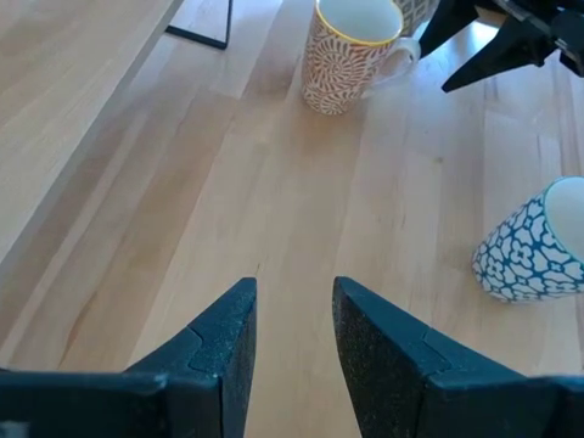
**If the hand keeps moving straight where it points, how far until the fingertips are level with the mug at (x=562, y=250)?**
159mm.

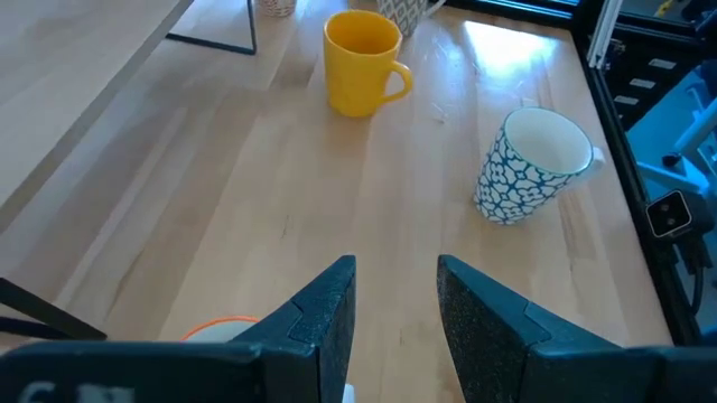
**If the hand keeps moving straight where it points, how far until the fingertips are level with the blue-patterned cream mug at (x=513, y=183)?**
229mm.

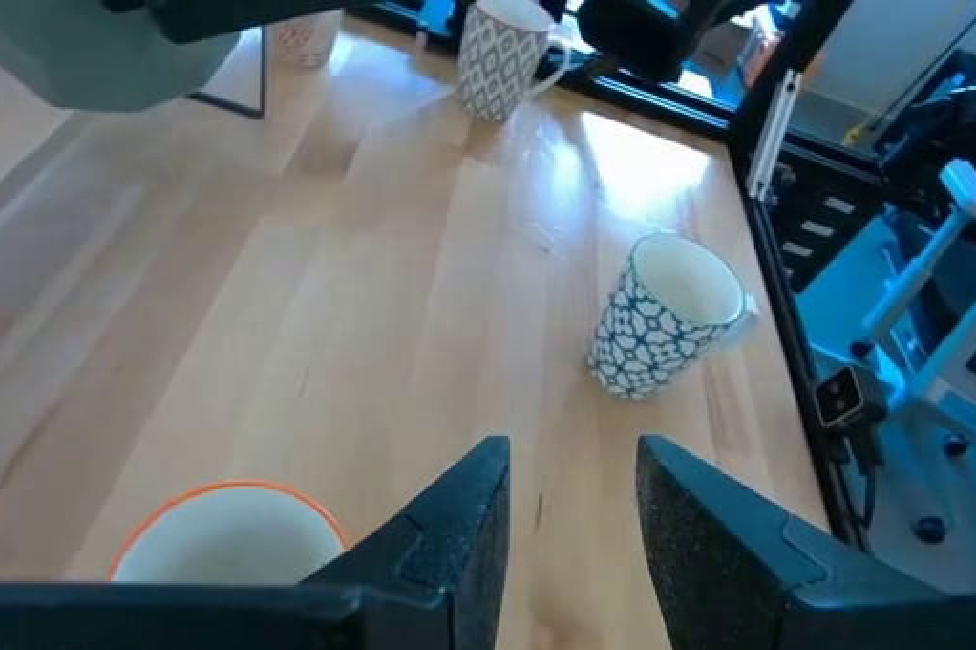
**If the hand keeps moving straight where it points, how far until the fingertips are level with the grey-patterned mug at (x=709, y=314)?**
321mm.

